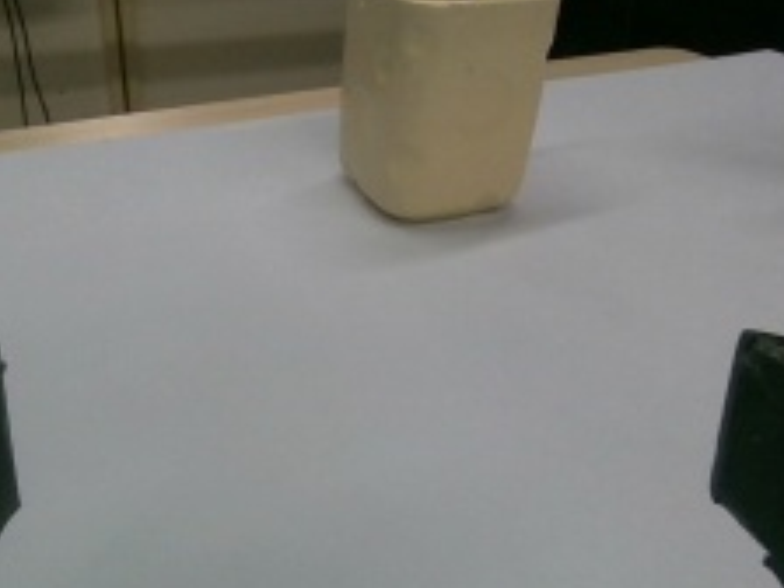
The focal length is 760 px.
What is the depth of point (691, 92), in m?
0.57
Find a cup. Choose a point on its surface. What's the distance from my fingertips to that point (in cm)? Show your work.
Where the fingertips would meet: at (352, 365), depth ≈ 11.4 cm
Cup: at (442, 50), depth ≈ 33.0 cm
Ahead = object depth - fingertip depth = 33.0 - 11.4 = 21.6 cm
Right of the fingertips ≈ 5.8 cm
Down from the fingertips ≈ -12.3 cm
Straight-line distance = √(ahead² + right² + down²) = √(21.6² + 5.8² + (-12.3)²) = 25.5 cm
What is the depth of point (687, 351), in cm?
30.3
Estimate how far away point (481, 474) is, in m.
0.25
